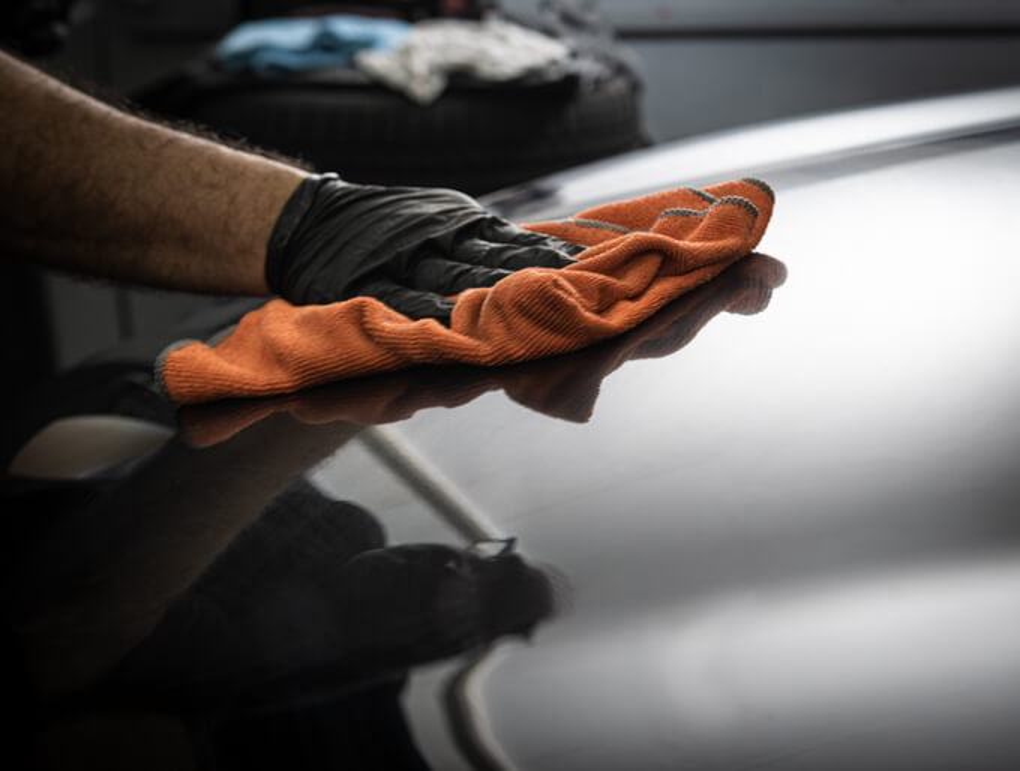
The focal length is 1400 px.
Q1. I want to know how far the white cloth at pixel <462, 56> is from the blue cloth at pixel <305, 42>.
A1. 0.25 m

